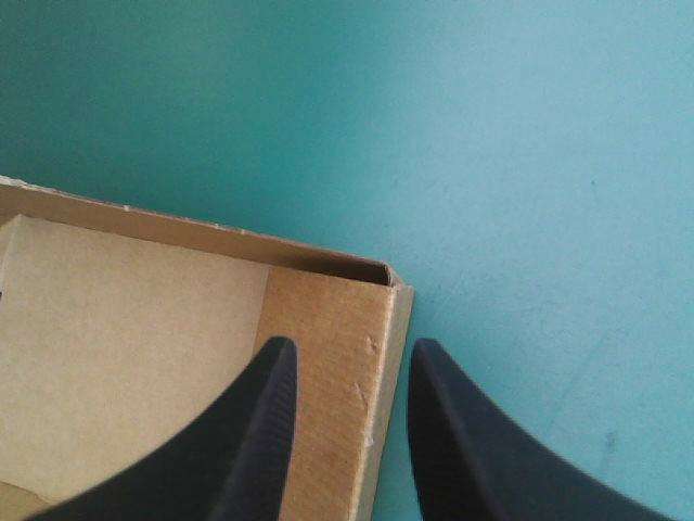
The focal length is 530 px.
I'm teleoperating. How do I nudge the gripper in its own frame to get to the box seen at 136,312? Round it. Go 14 cm left, 10 cm down and 21 cm forward.
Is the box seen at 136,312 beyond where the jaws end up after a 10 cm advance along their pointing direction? Yes
